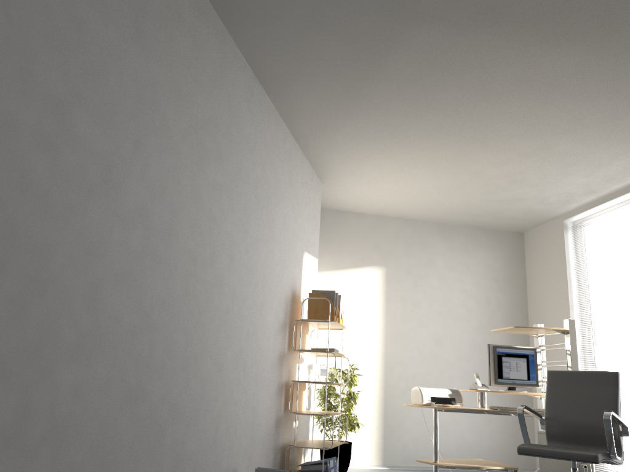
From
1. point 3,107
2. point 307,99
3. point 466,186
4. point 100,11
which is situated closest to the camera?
point 3,107

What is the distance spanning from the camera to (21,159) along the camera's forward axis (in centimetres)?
179

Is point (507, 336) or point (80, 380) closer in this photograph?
point (80, 380)

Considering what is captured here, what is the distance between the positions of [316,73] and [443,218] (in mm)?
3568

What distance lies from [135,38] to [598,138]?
3885 millimetres

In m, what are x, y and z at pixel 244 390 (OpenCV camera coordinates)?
(-0.47, 1.04, 3.66)

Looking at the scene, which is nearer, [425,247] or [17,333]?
[17,333]

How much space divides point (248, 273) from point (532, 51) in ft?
7.79

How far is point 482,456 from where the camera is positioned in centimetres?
643

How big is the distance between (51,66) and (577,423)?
12.5ft

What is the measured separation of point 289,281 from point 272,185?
0.89m

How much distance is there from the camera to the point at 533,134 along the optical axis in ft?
15.2

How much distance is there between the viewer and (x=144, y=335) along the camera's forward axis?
8.13 ft

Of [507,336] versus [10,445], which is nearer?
[10,445]

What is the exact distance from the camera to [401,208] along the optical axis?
21.8 feet

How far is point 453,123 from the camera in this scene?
14.8 ft

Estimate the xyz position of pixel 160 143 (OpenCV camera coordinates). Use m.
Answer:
(-0.75, -0.45, 2.64)

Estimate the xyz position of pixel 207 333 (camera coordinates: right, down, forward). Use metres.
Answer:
(-0.61, 0.56, 3.12)

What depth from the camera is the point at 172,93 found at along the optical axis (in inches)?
109

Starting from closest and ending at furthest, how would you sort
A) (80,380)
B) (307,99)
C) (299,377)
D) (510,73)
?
(80,380), (510,73), (307,99), (299,377)

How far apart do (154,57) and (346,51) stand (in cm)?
146

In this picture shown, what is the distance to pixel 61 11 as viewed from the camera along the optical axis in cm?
198

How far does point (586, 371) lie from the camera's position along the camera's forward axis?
3.90 m
